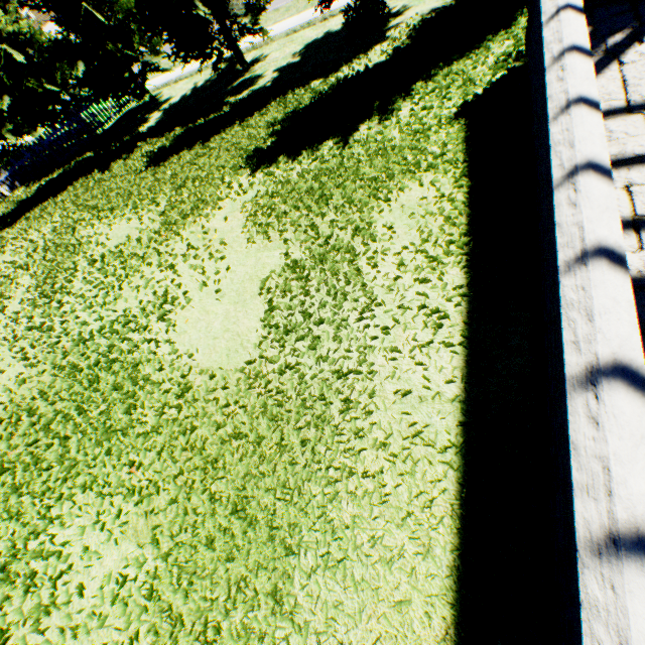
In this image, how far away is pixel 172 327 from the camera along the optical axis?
488 centimetres

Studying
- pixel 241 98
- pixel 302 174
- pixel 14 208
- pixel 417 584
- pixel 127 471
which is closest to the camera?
pixel 417 584

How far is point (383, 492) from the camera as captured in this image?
2.63 metres

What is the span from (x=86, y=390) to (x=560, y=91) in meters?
6.82

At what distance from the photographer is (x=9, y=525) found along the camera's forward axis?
13.2 feet

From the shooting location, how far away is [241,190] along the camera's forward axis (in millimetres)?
6559

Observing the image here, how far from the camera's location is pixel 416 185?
15.3 ft

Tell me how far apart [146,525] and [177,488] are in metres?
0.50

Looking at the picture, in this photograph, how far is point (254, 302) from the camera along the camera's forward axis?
4.58 meters

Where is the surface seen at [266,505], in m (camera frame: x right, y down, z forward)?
(-0.51, 1.68, 2.97)

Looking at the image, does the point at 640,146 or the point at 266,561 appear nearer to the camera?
the point at 266,561

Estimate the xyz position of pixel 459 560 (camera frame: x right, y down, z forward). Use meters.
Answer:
(0.98, 1.72, 2.33)

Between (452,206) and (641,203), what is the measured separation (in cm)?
179

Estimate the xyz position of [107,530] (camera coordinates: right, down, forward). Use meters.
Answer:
(-2.36, 2.28, 3.53)

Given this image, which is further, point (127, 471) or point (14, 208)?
point (14, 208)

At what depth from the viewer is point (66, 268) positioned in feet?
24.3

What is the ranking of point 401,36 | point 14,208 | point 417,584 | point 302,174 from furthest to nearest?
point 14,208, point 401,36, point 302,174, point 417,584

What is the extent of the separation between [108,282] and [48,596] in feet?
16.1

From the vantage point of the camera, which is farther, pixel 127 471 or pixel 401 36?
pixel 401 36

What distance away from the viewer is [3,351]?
649cm

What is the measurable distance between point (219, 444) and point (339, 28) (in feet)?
46.2

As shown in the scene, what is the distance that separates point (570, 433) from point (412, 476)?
4.24ft

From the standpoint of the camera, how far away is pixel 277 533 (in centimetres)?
280
